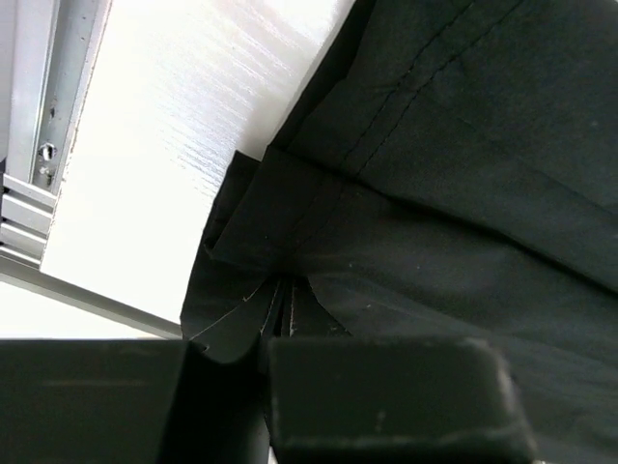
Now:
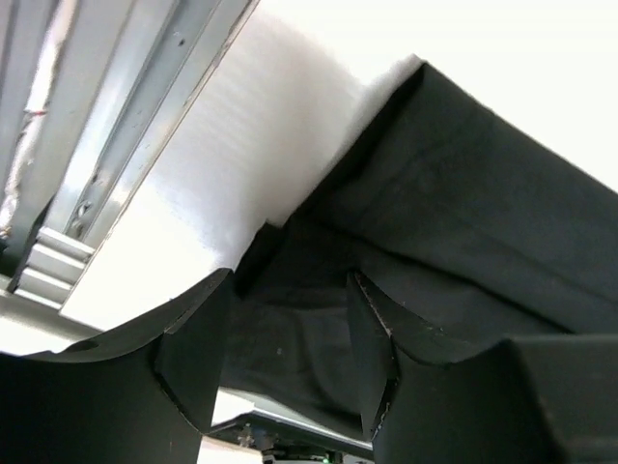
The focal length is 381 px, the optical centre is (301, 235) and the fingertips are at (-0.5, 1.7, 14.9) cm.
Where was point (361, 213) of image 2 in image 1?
[357, 140]
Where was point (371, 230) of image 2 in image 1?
[370, 167]
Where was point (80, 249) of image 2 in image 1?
[46, 199]
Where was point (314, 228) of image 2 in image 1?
[296, 164]
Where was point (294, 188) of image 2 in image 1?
[278, 102]
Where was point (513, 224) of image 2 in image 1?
[570, 147]
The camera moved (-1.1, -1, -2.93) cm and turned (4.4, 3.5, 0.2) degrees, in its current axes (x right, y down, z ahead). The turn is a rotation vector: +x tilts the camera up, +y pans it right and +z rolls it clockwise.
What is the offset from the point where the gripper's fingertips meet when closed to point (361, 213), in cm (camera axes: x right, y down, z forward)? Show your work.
Same point in image 1: (357, 140)
Lens distortion: small
With the camera's turn undone = (357, 140) rotated by (-4.4, -3.5, -0.2) degrees = (332, 171)
Shift in y = 171 - 213 = -42 px
Pixels from centre = 171 - 235 = -64 px
Depth = (focal length * move down - pixels from centre * move ahead) / shift = (381 * (-1) - (-64) * (-2.93)) / (-42) = (-381 - 187.52) / (-42) = -568.52 / (-42) = 13.5 cm
Right of the camera = (x - centre x) * depth / focal length = (361 - 301) * 13.5 / 381 = 2.1 cm
Down from the camera = (y - centre y) * depth / focal length = (213 - 235) * 13.5 / 381 = -0.8 cm
From the fingertips = (right, down, depth) - fingertips = (2.1, -0.8, 13.5) - (-0.5, 1.7, 14.9) = (2.6, -2.5, -1.4) cm
If I closed now, would that point be between the fingertips? no
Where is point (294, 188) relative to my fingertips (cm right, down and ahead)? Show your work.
Same point in image 1: (278, 102)
Lens distortion: small
With the camera's turn undone = (278, 102) rotated by (-4.4, -3.5, -0.2) degrees = (255, 134)
Shift in y = 134 - 188 = -54 px
Pixels from centre = 134 - 235 = -101 px
Depth = (focal length * move down - pixels from centre * move ahead) / shift = (381 * (-1) - (-101) * (-2.93)) / (-54) = (-381 - 295.93) / (-54) = -676.93 / (-54) = 12.5 cm
Right of the camera = (x - centre x) * depth / focal length = (294 - 301) * 12.5 / 381 = -0.2 cm
Down from the camera = (y - centre y) * depth / focal length = (188 - 235) * 12.5 / 381 = -1.5 cm
From the fingertips = (right, down, depth) - fingertips = (-0.2, -1.5, 12.5) - (-0.5, 1.7, 14.9) = (0.3, -3.2, -2.4) cm
If I closed now, would that point be between the fingertips? no
